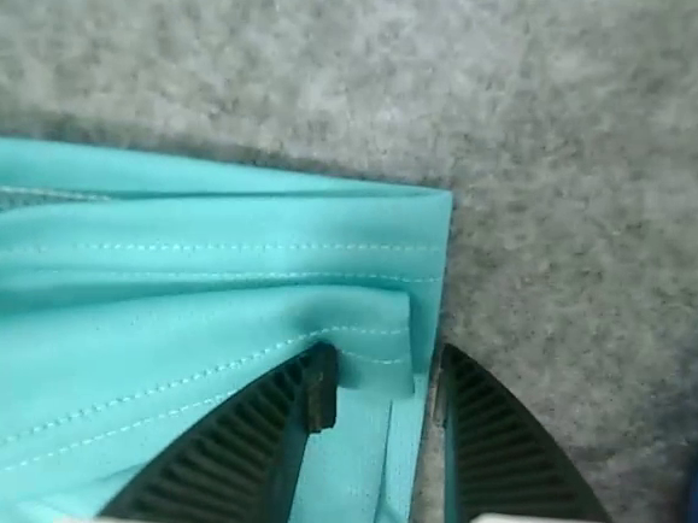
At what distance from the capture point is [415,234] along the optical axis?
0.340ft

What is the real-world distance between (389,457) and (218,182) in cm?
7.1

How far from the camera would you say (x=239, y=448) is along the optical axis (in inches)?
3.70

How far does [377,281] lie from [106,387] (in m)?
0.06

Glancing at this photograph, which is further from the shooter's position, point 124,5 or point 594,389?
point 594,389

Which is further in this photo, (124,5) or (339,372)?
(339,372)

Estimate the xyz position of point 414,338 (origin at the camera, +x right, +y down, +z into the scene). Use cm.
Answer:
(1.4, 1.6, 11.2)

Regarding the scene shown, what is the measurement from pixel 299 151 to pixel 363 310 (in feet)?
0.11

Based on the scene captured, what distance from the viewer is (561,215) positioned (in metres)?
0.11

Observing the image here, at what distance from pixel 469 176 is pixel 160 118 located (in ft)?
0.19

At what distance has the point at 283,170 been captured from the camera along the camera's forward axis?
0.10m

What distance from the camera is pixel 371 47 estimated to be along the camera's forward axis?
0.10 meters

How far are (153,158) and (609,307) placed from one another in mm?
96

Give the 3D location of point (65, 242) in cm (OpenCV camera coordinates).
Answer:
(-5.4, -0.4, 10.7)

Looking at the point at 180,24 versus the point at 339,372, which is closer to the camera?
the point at 180,24

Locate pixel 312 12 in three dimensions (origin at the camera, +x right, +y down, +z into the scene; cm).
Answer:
(-0.6, -4.3, 9.5)

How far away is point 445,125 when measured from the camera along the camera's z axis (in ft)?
0.33

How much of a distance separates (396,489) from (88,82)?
0.11 m

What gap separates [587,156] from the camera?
4.00 inches

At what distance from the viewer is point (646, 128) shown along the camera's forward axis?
0.10 meters

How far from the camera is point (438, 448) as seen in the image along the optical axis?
125 millimetres
